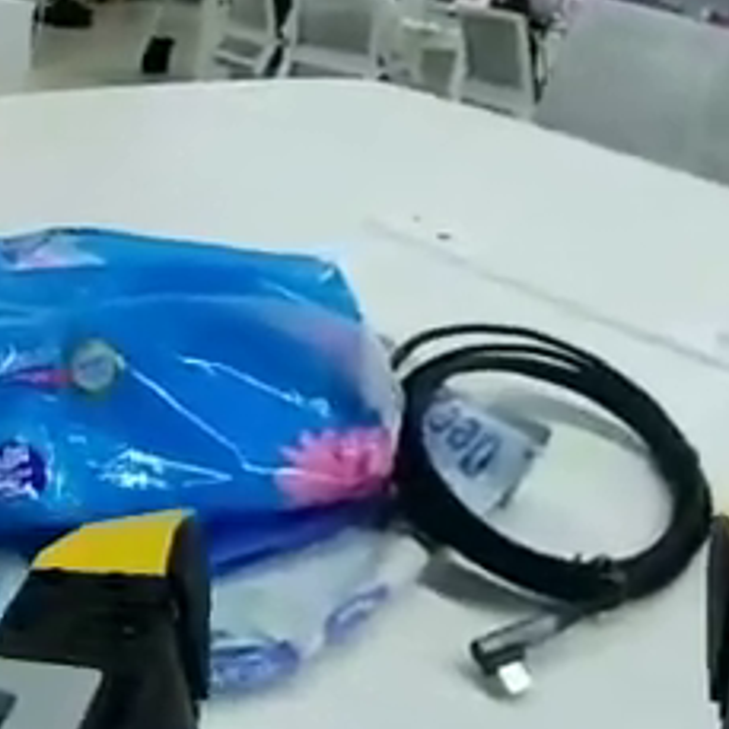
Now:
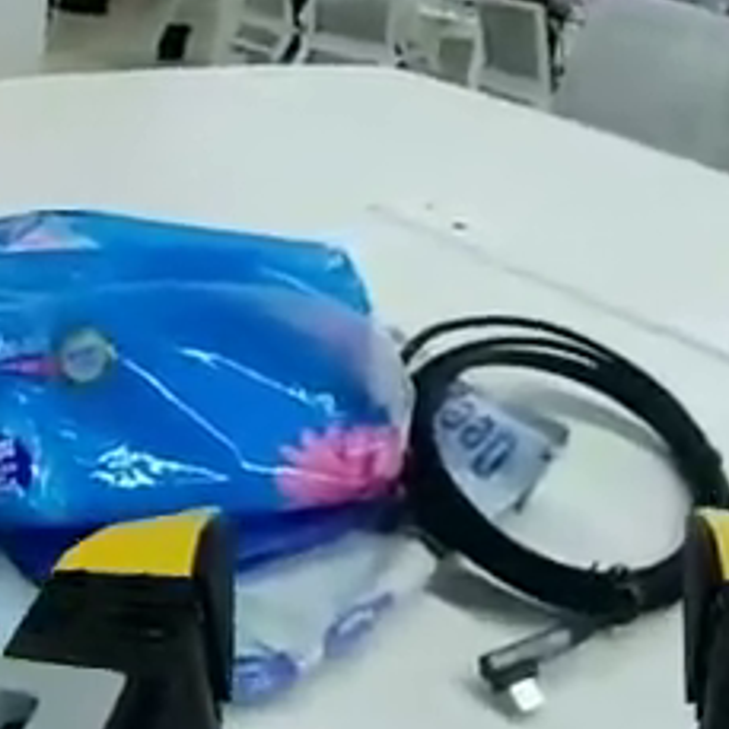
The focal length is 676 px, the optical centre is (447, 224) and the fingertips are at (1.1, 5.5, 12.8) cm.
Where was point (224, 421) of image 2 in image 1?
[226, 426]
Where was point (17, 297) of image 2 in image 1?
[27, 312]
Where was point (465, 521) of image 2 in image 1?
[455, 517]
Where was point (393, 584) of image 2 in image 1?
[387, 576]
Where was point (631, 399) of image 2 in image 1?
[612, 401]
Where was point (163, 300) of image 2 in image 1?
[166, 313]
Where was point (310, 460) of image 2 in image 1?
[309, 460]
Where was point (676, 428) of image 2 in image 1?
[655, 428]
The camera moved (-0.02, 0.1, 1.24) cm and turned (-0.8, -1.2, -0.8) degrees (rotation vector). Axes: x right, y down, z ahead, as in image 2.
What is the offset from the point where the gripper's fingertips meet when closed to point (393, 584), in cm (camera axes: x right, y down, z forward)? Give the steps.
In image 1: (387, 576)
Lens distortion: significant, but it mostly cancels in the depth
Corrected for the turn = (387, 576) rotated by (0.8, 1.2, 0.8) degrees = (397, 563)
Parallax in y = 563 - 584 = -21 px
Pixels from centre = 563 - 224 = 339 px
Depth = (focal length * move down - pixels from centre * move ahead) / parallax = (676 * 0.1 - 339 * 1.24) / (-21) = (67.6 - 420.36) / (-21) = -352.76 / (-21) = 16.8 cm
Right of the camera: about -1.5 cm
Down from the camera: about 10.0 cm
Offset = (right, down, depth) - fingertips = (-1.5, 10.0, 16.8) - (1.1, 5.5, 12.8) = (-2.6, 4.5, 4.0) cm
Would the fingertips close on that exact spot? no
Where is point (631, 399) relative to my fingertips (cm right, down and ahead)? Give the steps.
In image 1: (612, 401)
Lens distortion: small
Corrected for the turn = (612, 401) rotated by (0.8, 1.2, 0.8) degrees = (624, 394)
Parallax in x = 624 - 631 = -7 px, too small to triangulate
Estimated depth: about 26.0 cm
Right of the camera: about 7.4 cm
Down from the camera: about 7.1 cm
Offset = (right, down, depth) - fingertips = (7.4, 7.1, 26.0) - (1.1, 5.5, 12.8) = (6.3, 1.6, 13.2) cm
Would the fingertips close on that exact spot? no
